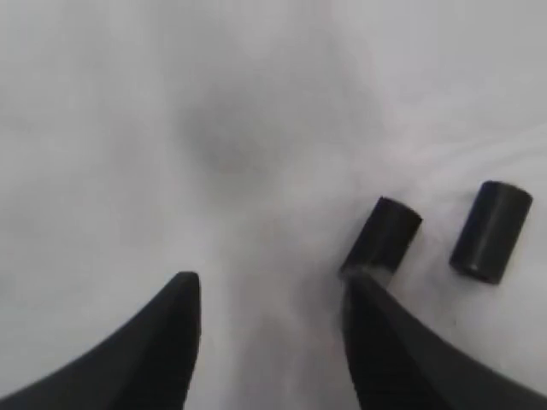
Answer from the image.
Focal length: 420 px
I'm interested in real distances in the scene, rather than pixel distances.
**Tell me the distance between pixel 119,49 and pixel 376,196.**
About 14.0 centimetres.

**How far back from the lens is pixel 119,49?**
About 20.3 centimetres.

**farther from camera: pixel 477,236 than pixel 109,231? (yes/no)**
No.

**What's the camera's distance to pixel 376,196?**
About 17.7 centimetres.

